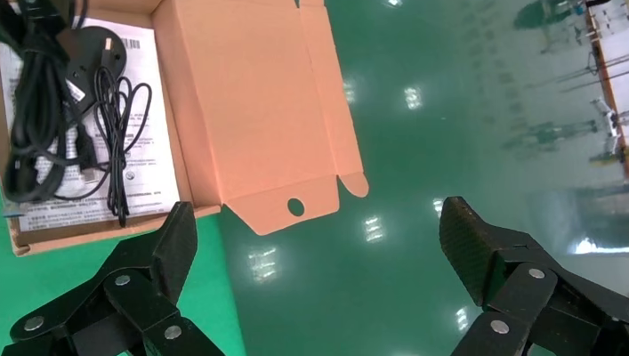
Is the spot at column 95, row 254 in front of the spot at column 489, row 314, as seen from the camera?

No

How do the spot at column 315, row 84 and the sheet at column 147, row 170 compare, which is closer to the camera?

The sheet at column 147, row 170

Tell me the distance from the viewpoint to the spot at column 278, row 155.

43.6 cm

